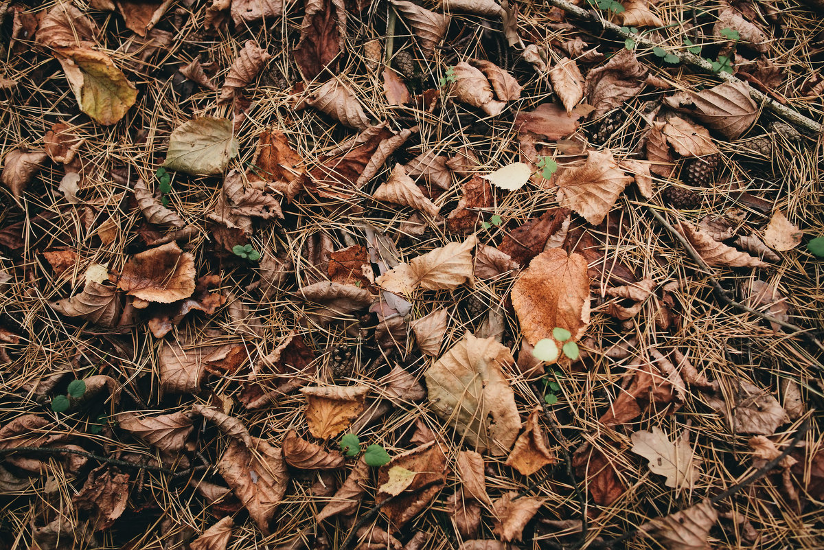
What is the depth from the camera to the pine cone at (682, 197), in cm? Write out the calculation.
Edges: (663, 193), (700, 203)
Real size across the line of sight ≈ 3.3 cm
Size in the image = √((700 - 663)² + (203 - 193)²) = 38 px
Focal length ≈ 700 px
Distance = focal length · real size / size in the image = 700 · 3.3 / 38 = 60.8 cm
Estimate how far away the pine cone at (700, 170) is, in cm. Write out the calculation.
Edges: (685, 168), (716, 168)
Real size across the line of sight ≈ 2.6 cm
Size in the image = 716 - 685 = 31 px
Distance = focal length · real size / size in the image = 700 · 2.6 / 31 = 58.7 cm
